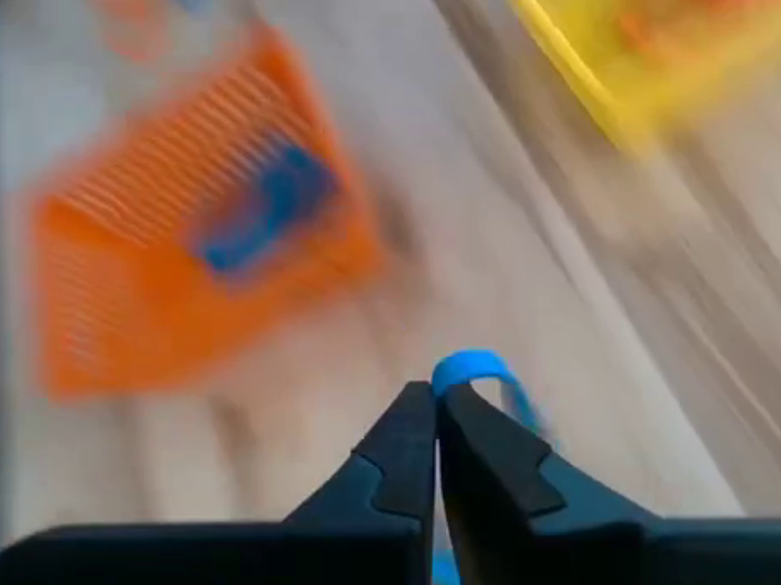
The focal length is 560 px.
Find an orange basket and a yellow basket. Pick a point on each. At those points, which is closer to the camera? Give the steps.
Orange basket: at (146, 316), depth ≈ 28.7 cm
Yellow basket: at (639, 93), depth ≈ 19.8 cm
Compare the depths: 19.8 < 28.7
Closer: yellow basket
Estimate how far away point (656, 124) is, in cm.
21.6
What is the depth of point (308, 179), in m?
0.269
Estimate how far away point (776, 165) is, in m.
0.202
